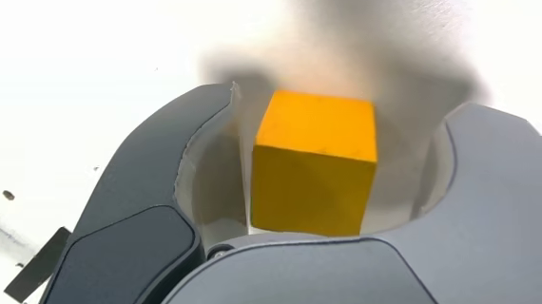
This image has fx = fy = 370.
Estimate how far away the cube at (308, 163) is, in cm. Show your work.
Real span: about 3.9 cm
Endpoints: (252, 158), (375, 170)
Apparent span = sqrt((375 - 252)^2 + (170 - 158)^2) = 124 px
Depth = focal length * real span / apparent span = 370 * 3.9 / 124 = 11.6 cm
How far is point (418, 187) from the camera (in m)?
0.161
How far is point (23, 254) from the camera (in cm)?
28.9
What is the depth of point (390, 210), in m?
0.171
